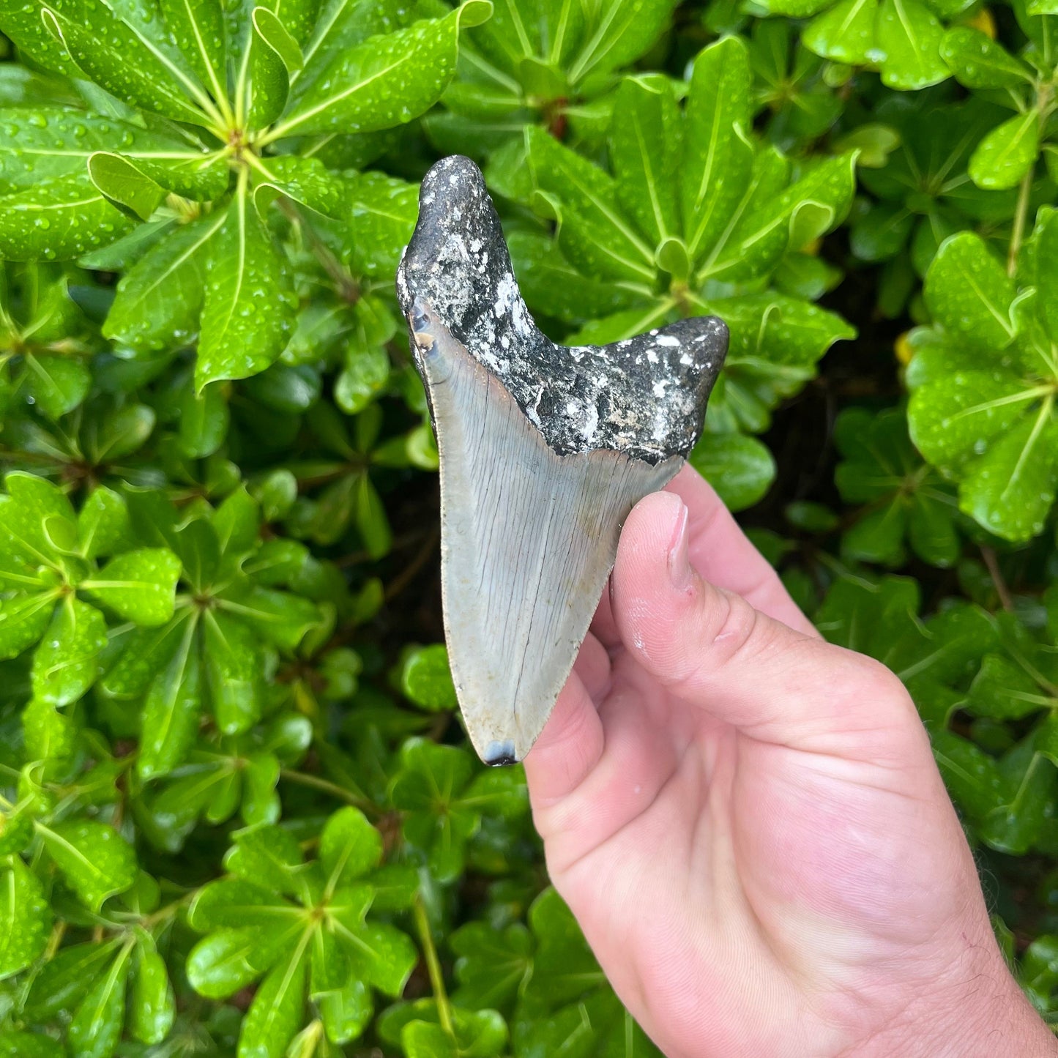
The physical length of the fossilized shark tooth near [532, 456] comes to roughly 122 millimeters.
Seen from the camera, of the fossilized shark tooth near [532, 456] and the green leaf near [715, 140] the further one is the green leaf.
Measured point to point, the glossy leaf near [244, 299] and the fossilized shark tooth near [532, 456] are 74 millimeters apart.
